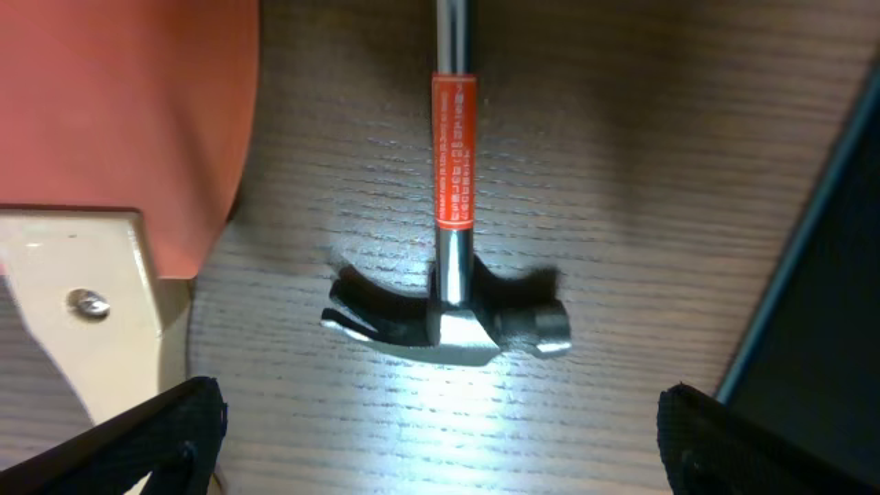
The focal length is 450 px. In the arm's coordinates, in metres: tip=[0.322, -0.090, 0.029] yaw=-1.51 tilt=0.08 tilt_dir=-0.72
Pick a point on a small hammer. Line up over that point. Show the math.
Small hammer: at (487, 315)
Where the gripper would land: (434, 335)
Gap right in the image ~ 0.014 m
Gap up in the image ~ 0.003 m
Image right, in the arm's axes = (cos(yaw), sin(yaw)) = (cos(-1.51), sin(-1.51)) = (0.061, -0.998)
Image up, in the arm's axes = (-sin(yaw), cos(yaw)) = (0.998, 0.061)
Move = gap right * image right + gap up * image up = 0.014 * (0.061, -0.998) + 0.003 * (0.998, 0.061) = (0.004, -0.014) m
New position = tip + move = (0.322, -0.090) + (0.004, -0.014) = (0.326, -0.104) m
Distance to move = sqrt(0.004**2 + (-0.014)**2) = 0.015 m
Lined up before moving (within 0.02 m)? 0.015 < 0.02, so yes
